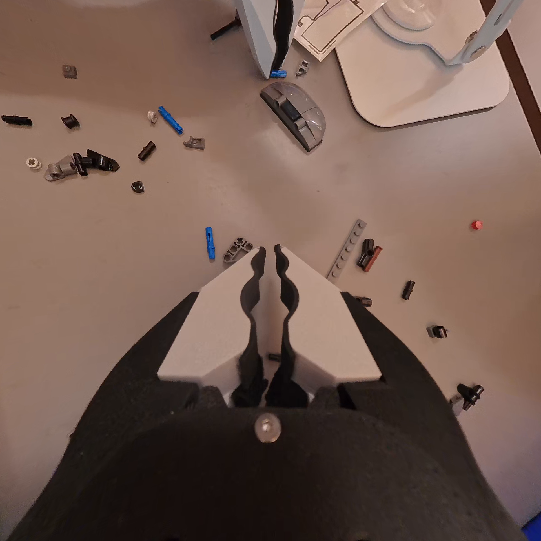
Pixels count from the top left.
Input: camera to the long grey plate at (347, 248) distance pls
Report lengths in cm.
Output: 18.5cm.
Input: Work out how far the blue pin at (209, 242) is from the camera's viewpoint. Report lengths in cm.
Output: 17.2cm.
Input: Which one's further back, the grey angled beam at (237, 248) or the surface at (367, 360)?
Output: The grey angled beam at (237, 248).
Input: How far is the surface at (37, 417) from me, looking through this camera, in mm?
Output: 151mm.
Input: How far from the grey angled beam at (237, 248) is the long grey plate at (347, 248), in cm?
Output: 8.8cm.
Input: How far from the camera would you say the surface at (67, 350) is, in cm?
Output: 15.7cm.
